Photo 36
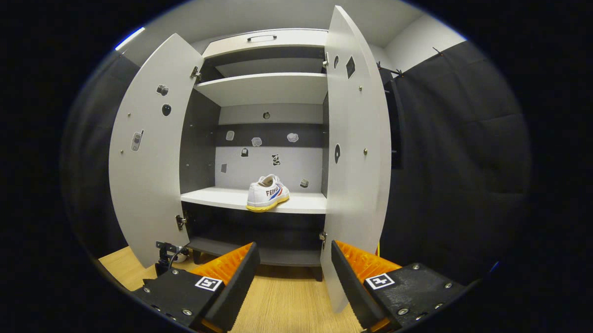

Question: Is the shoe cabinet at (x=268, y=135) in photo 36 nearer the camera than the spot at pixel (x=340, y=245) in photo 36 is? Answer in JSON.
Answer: {"result": false}

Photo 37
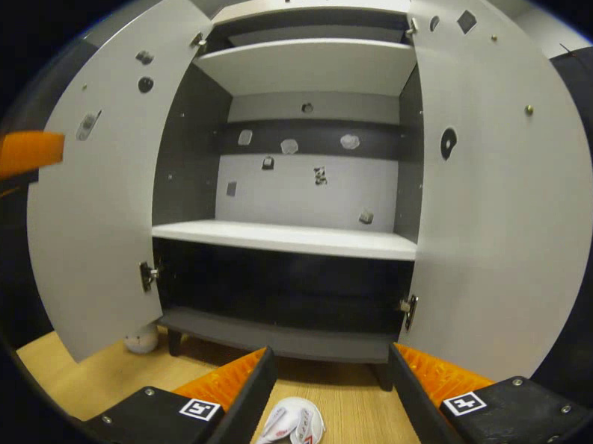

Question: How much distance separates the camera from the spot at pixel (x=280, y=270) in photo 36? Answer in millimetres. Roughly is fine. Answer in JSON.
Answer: {"result_mm": 484}

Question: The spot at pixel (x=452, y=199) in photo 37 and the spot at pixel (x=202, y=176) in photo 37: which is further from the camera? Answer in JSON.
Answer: {"result": "spot at pixel (x=202, y=176) in photo 37"}

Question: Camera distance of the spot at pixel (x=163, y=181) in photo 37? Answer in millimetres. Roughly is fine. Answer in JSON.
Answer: {"result_mm": 436}

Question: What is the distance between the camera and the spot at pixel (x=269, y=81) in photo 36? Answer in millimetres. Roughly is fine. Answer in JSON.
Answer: {"result_mm": 458}

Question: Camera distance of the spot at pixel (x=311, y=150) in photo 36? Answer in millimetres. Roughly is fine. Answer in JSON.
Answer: {"result_mm": 685}

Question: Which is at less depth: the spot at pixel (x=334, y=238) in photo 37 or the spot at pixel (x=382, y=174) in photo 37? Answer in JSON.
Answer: {"result": "spot at pixel (x=334, y=238) in photo 37"}

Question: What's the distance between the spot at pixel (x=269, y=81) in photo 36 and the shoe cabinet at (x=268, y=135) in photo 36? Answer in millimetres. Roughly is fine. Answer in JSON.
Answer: {"result_mm": 288}

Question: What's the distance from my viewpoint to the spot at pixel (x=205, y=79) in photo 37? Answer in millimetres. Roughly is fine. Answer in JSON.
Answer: {"result_mm": 472}

